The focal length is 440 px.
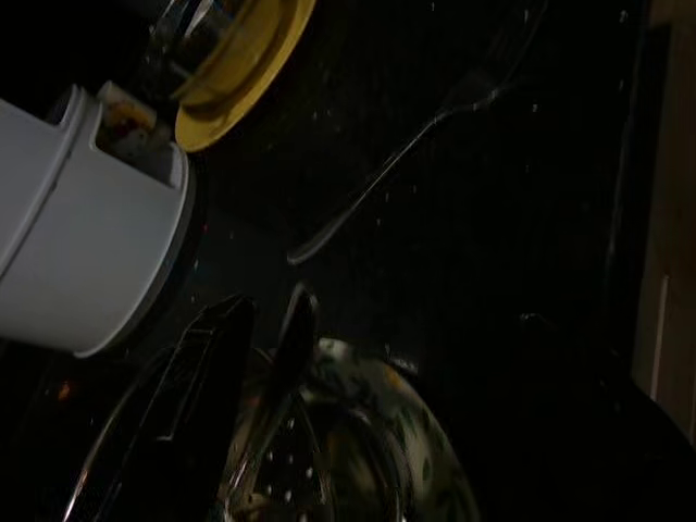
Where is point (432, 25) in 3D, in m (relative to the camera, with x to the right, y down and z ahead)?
(0.052, -0.141, 0.271)

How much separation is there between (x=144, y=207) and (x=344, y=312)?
24.2 cm

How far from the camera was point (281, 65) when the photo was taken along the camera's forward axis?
14.96 inches

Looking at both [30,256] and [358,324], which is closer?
[358,324]

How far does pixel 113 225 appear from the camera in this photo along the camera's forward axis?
366 millimetres

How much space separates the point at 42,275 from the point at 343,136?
26.0cm

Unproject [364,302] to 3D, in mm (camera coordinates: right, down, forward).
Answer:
(8, 23, 222)

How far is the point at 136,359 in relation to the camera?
380 millimetres

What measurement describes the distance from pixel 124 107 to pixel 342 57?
0.999 ft

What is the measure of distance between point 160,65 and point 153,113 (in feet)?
0.525

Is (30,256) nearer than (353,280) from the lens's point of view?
No

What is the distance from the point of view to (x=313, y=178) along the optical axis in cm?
29.7

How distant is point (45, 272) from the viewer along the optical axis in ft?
1.136

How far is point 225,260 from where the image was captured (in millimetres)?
338

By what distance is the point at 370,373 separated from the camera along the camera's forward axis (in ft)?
0.567

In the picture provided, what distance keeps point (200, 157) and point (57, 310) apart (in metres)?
0.193

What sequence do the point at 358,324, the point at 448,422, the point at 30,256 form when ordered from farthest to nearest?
the point at 30,256 → the point at 358,324 → the point at 448,422

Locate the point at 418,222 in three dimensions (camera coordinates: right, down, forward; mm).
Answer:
(34, -16, 218)

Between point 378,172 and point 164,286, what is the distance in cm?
24.4

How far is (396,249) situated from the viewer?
221 millimetres

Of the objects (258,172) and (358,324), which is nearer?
(358,324)

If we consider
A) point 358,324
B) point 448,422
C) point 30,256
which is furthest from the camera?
point 30,256

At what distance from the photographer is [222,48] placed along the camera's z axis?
38.7cm
